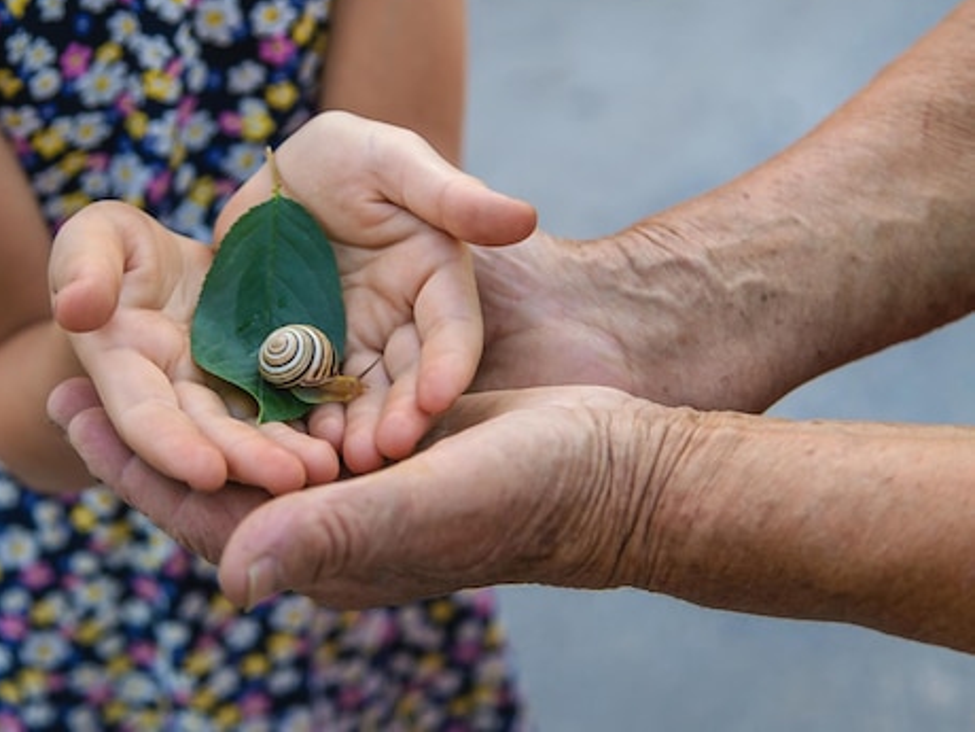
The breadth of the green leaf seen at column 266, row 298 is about 4.0 cm.
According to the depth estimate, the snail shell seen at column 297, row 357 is 65.6 cm from the camera.
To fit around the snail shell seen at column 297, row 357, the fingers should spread 2.1 cm.
